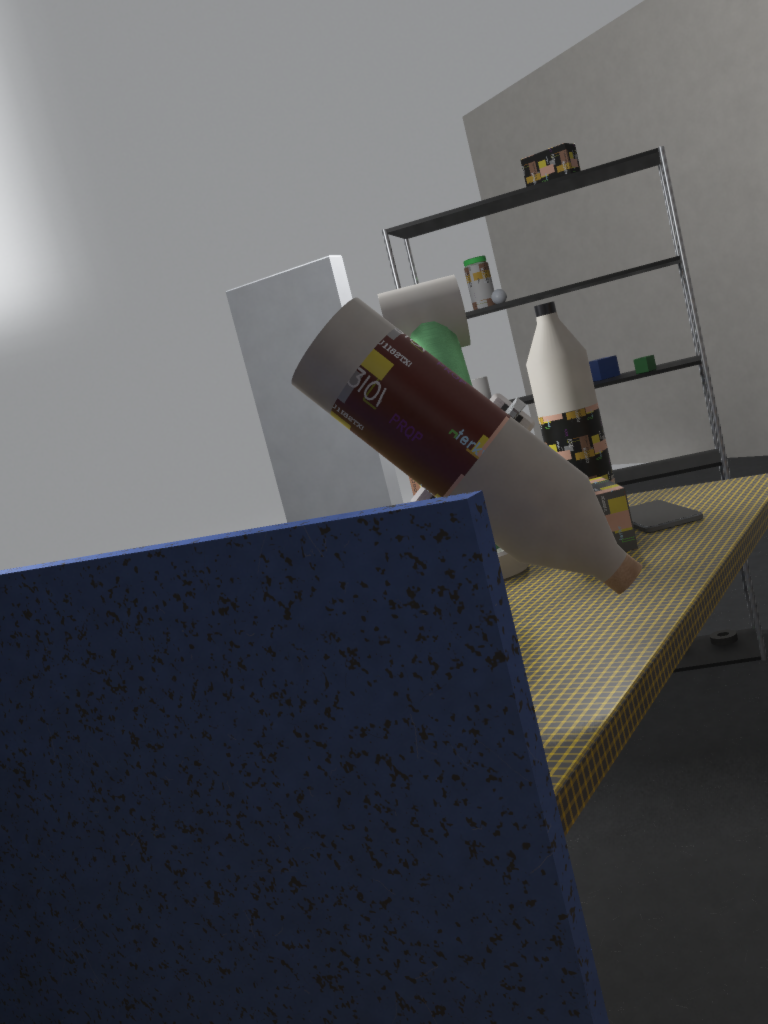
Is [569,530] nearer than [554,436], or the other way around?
[569,530]

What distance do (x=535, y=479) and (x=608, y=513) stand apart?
1.393 feet

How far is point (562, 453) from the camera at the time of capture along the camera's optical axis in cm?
140.0

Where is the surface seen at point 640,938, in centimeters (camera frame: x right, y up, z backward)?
(39.5, -65.7, -150.3)

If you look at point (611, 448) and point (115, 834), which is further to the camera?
point (611, 448)

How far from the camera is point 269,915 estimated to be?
684 millimetres

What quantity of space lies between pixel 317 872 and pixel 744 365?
5142 millimetres

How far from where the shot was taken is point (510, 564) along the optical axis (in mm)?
1151

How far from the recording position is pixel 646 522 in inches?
48.68

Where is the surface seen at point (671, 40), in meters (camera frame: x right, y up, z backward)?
(1.501, 2.461, -5.091)

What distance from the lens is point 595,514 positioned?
2.486ft

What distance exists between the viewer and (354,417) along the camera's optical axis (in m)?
0.762

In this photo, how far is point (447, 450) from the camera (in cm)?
74.4

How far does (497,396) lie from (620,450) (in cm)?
560.5

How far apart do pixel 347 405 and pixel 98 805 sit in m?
0.363

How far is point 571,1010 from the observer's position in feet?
1.883

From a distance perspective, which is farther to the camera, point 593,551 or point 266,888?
point 593,551
